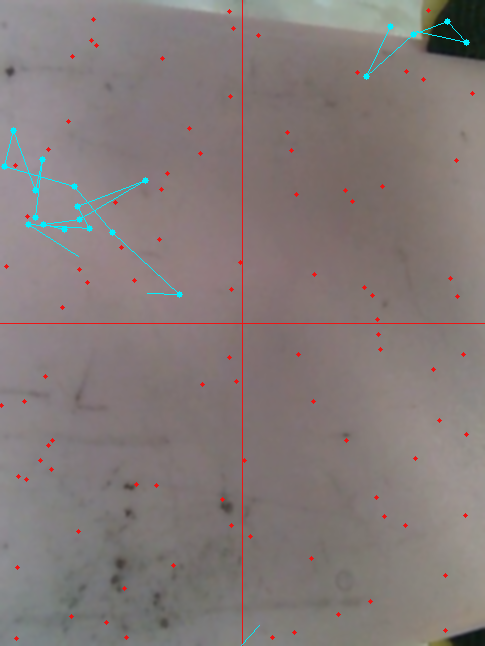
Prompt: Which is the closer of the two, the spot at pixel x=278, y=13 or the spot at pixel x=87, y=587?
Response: That's the spot at pixel x=87, y=587.

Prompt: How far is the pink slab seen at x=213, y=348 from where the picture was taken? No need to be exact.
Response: The camera is 70 millimetres from the pink slab seen at x=213, y=348.

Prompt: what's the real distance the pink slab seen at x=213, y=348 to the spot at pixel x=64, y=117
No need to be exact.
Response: Roughly 35 millimetres in a straight line.

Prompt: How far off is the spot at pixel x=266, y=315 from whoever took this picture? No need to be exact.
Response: Roughly 72 millimetres from the viewpoint.

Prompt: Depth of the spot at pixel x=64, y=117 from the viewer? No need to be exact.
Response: Estimated at 69 millimetres.

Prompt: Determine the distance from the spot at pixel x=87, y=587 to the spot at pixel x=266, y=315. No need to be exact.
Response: Roughly 39 millimetres.

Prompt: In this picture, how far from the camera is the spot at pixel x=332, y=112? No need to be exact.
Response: Roughly 80 millimetres.

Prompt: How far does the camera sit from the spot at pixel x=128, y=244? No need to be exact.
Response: Around 68 millimetres.

